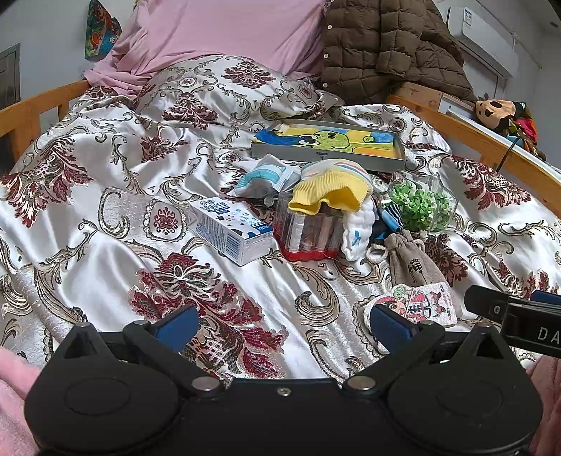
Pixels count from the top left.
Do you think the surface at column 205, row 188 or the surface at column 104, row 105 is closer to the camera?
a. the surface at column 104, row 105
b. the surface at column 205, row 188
b.
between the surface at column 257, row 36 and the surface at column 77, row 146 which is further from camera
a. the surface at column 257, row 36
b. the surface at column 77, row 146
a.
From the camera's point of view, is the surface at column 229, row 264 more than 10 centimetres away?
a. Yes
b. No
a.
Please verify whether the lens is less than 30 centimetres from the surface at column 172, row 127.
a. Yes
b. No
b.
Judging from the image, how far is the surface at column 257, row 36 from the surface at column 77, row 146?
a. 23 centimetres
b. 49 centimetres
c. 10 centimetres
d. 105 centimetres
d.
